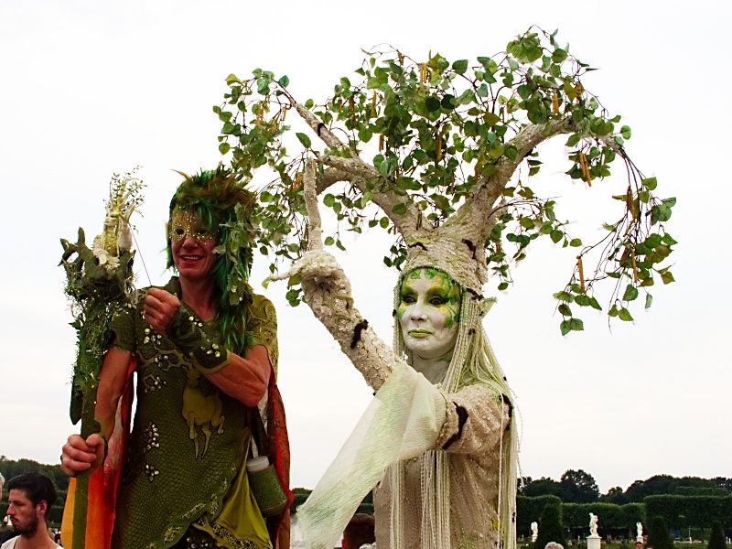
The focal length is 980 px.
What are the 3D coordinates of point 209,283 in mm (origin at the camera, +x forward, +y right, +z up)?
(3691, -594, -33)

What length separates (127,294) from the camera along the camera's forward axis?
11.1ft

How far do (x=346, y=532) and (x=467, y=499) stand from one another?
2.06 m

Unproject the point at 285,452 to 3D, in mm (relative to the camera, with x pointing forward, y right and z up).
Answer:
(3711, -305, -677)

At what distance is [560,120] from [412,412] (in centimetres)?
180

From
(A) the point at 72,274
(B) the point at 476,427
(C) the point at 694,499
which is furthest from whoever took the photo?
(C) the point at 694,499

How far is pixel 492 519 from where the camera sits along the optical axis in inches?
180

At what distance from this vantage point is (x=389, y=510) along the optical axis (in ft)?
15.5

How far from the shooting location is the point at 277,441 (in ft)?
12.0

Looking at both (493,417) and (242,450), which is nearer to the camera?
(242,450)

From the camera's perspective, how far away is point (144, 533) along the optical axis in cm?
339

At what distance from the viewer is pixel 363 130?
16.3 ft

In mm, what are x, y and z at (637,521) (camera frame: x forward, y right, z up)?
(45469, 12647, -11496)

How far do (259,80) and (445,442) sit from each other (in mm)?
2145

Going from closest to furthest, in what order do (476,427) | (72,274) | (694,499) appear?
(72,274), (476,427), (694,499)

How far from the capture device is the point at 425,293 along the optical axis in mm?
4723

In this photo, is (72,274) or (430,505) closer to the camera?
(72,274)

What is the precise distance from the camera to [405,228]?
198 inches

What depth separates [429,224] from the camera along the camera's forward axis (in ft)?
16.7

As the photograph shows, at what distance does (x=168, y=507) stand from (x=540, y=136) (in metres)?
2.65

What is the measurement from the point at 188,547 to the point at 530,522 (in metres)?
39.0

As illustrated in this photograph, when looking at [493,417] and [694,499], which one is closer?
[493,417]

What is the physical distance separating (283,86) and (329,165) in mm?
519
